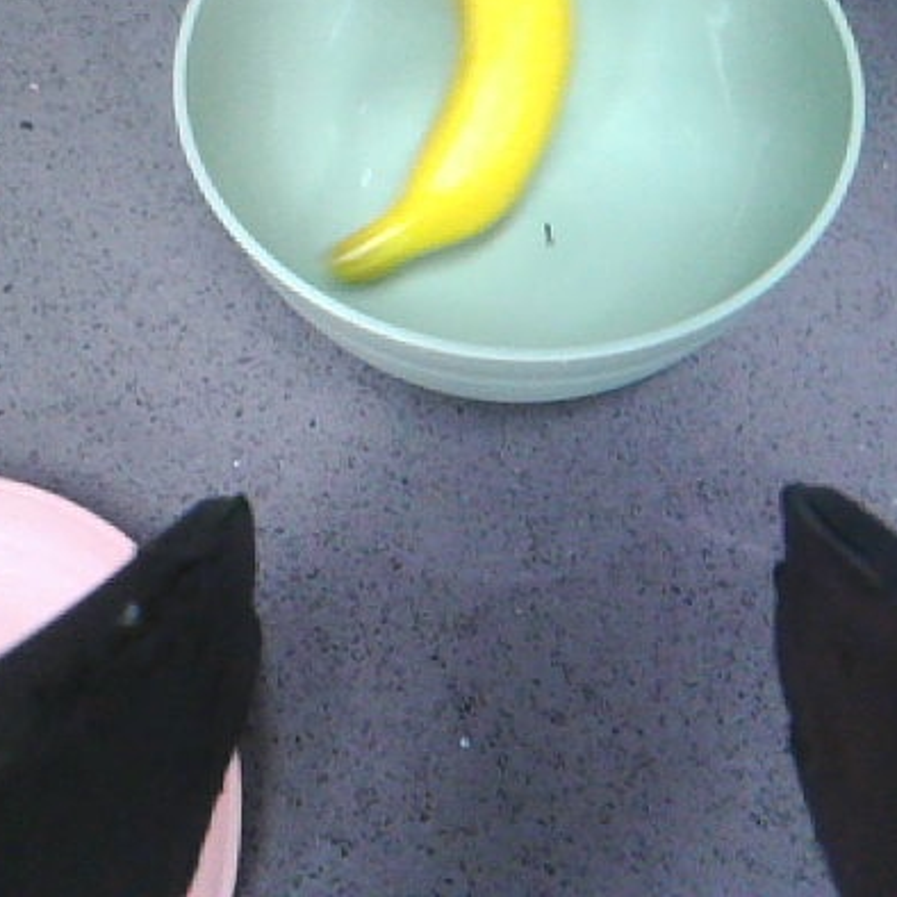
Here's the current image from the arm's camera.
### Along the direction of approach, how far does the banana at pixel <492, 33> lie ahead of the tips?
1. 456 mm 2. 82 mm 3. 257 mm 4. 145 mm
3.

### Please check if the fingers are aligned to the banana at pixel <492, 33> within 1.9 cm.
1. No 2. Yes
1.

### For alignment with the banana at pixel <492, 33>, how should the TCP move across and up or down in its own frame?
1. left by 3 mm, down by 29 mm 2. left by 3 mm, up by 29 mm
2.

